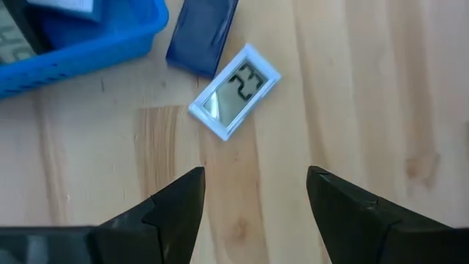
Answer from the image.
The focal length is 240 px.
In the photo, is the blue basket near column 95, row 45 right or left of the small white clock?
left
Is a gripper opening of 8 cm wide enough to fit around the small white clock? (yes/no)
yes
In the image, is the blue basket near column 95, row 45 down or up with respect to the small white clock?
up
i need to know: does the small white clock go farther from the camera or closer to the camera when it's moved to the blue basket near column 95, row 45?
closer
